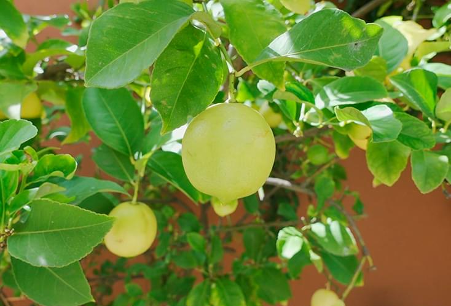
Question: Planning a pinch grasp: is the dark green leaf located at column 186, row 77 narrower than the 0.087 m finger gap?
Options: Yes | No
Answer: Yes

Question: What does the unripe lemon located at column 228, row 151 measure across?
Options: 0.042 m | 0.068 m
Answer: 0.068 m

